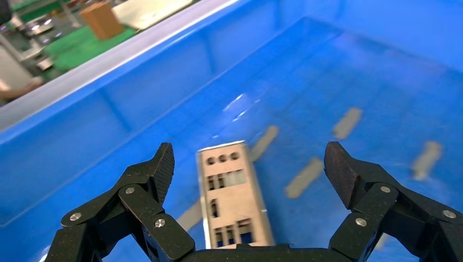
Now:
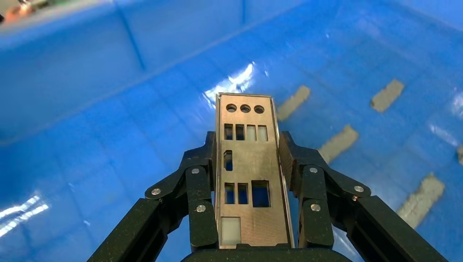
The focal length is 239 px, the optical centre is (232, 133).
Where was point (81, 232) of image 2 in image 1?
out of view
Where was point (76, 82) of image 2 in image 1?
[67, 155]
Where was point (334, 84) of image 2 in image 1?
[299, 120]
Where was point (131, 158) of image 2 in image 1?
hidden
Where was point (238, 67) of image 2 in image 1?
[212, 116]
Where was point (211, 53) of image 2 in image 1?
[186, 106]
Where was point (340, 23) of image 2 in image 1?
[300, 60]
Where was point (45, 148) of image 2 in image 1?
[43, 218]
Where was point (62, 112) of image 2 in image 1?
[57, 183]
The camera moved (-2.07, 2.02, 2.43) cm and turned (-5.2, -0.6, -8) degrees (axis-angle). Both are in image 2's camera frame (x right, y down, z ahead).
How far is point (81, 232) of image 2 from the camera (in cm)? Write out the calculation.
In image 1: out of view, so can't triangulate
Estimated depth ≈ 15.2 cm
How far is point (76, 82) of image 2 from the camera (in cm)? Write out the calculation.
In image 1: (67, 155)
Lens distortion: small
Without the rotation = (67, 155) rotated by (5.2, 0.6, 8) degrees = (71, 110)
Disparity in y = 110 − 82 = 28 px
Pixels from centre = 110 − 133 = -23 px
Depth = (focal length × move down − pixels from centre × move ahead) / disparity = (239 × 2.02 − (-23) × 2.43) / 28 = (482.78 − (-55.89)) / 28 = 538.67 / 28 = 19.2 cm
